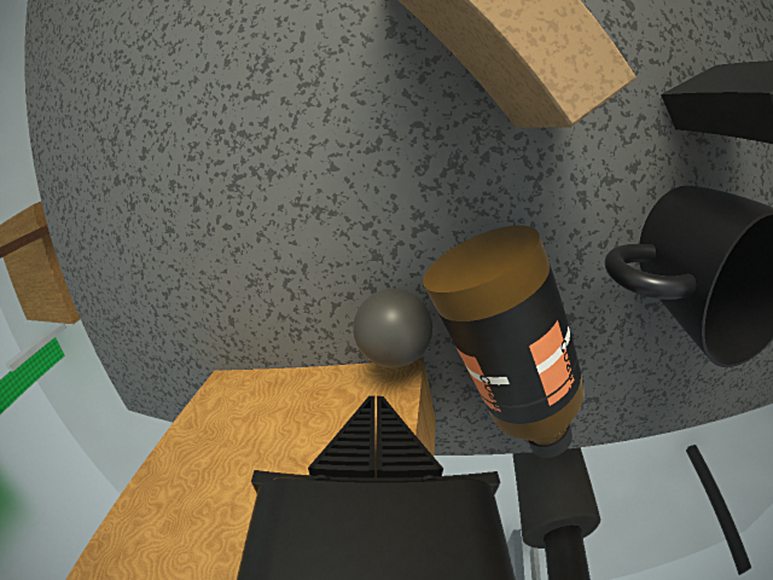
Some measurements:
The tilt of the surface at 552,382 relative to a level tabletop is 22°.
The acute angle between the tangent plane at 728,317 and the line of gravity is 3°.
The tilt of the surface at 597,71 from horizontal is 0°.
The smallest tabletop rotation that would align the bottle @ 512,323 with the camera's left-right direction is 61°.
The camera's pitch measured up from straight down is 27°.
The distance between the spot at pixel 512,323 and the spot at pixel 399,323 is 6 centimeters.
